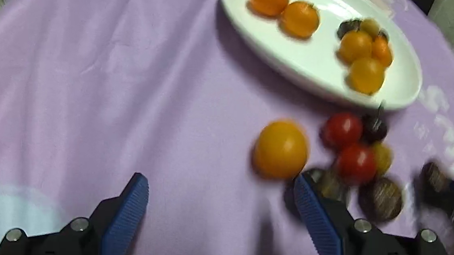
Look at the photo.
I'd like to know the width of the orange tomato @ (280, 149).
[A] 4 centimetres [B] 1 centimetre [C] 2 centimetres
Answer: A
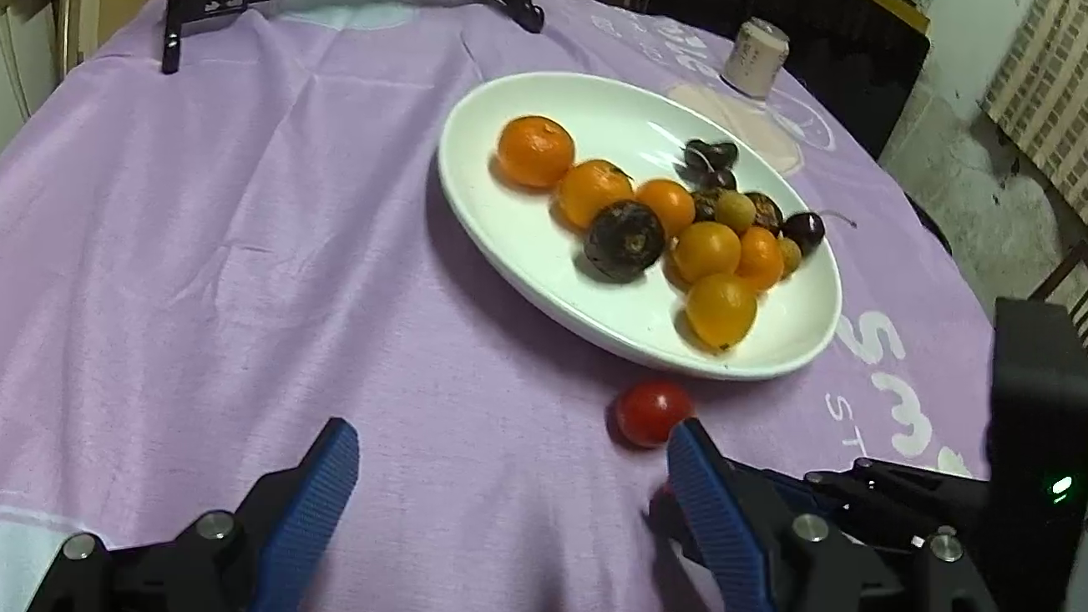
I'd like to know the width of the dark round fruit @ (624, 241). Report lengths in centimeters. No need to be exact.
Answer: 4 centimetres.
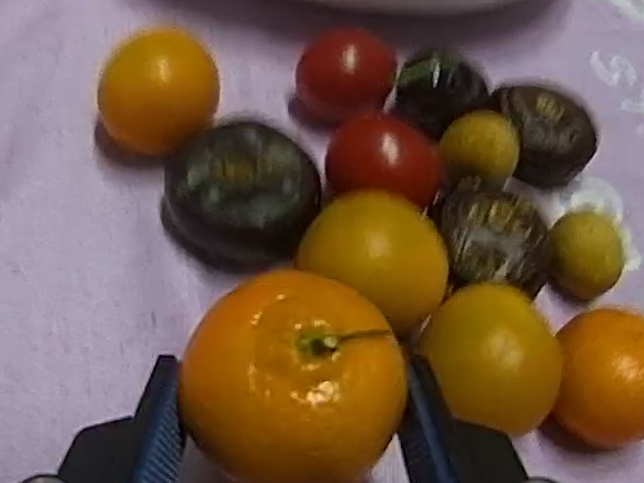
I'd like to know the width of the orange @ (293, 381). Report lengths in centimeters. No need to be exact.
Answer: 4 centimetres.
